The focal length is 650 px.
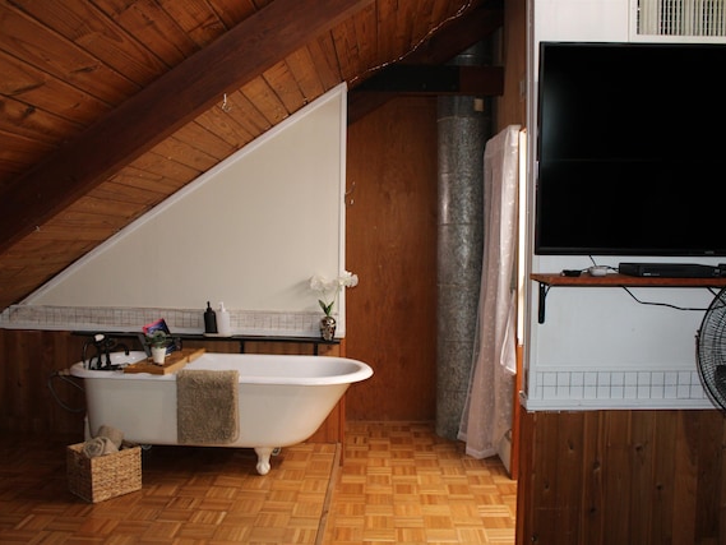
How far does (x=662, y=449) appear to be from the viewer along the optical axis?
247cm

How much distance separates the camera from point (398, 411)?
4.89 m

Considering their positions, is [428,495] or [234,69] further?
[428,495]

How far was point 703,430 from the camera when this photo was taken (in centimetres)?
247

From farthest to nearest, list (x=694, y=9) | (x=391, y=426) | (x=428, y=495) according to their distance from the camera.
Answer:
(x=391, y=426) → (x=428, y=495) → (x=694, y=9)

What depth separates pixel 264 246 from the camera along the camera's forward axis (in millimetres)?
3997

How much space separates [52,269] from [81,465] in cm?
136

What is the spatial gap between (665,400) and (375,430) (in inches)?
101

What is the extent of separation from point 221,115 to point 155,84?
710 mm

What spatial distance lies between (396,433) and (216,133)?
8.12 feet

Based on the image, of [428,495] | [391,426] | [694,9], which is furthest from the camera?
[391,426]

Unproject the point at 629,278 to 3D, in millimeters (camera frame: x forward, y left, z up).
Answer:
(2230, -922, -22)

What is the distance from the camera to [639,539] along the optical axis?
2.48 m

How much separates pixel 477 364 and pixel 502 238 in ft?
2.87

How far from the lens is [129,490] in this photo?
3203 mm

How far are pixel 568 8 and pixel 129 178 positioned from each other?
7.19ft

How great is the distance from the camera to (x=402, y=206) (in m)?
4.79

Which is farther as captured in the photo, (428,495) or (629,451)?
(428,495)

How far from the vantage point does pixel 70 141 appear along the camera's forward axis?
260 cm

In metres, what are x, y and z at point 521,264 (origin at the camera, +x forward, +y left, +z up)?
(3.83, -0.94, 0.05)

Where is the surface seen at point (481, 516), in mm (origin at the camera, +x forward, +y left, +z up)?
(3352, -616, -1265)

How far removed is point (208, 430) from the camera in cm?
328

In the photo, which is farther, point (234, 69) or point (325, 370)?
point (325, 370)
